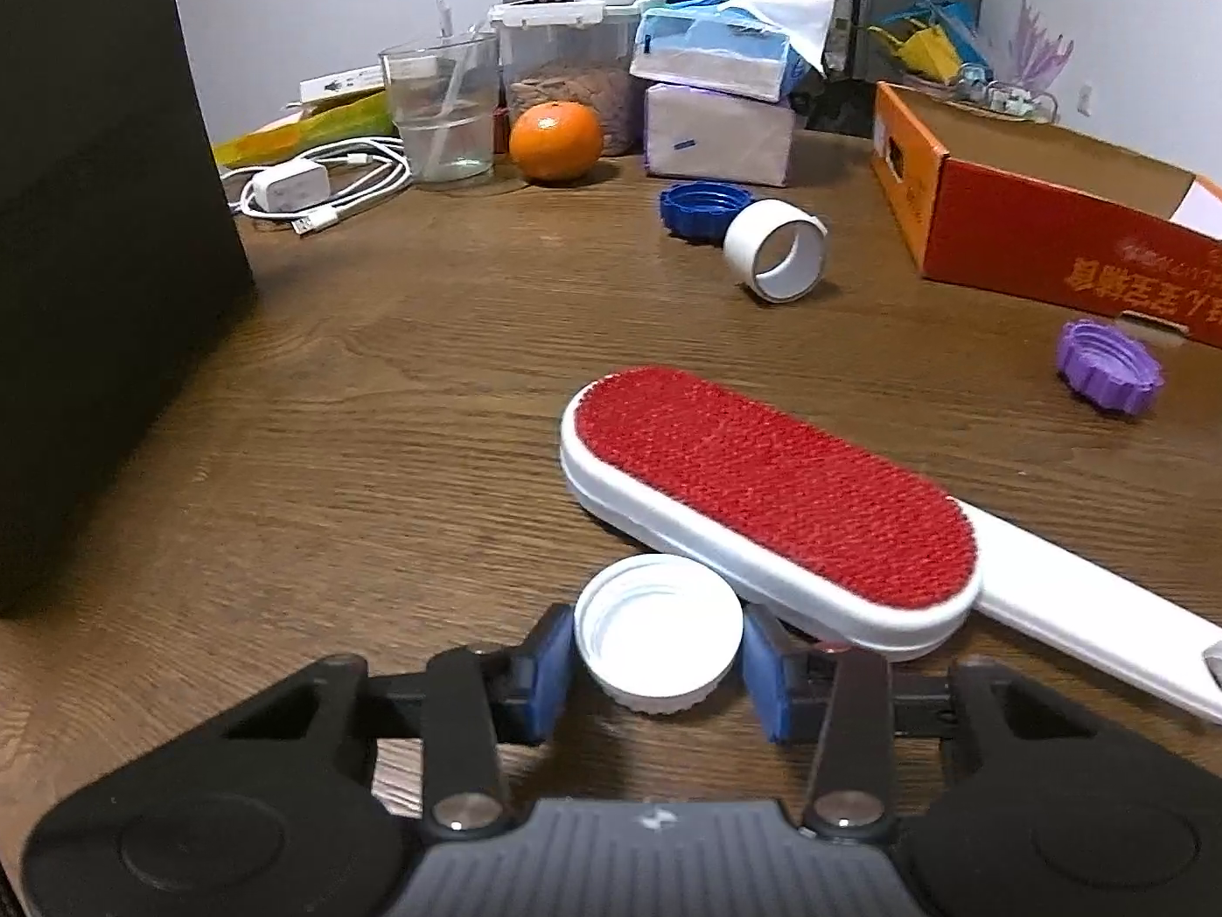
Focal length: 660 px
I want to know how far the white bottle cap is from the camera. 15.6 cm.
Tell me the width of the white bottle cap in the real world. 4.0 cm.
So which is further, the red-and-white lint brush or the cup? The cup.
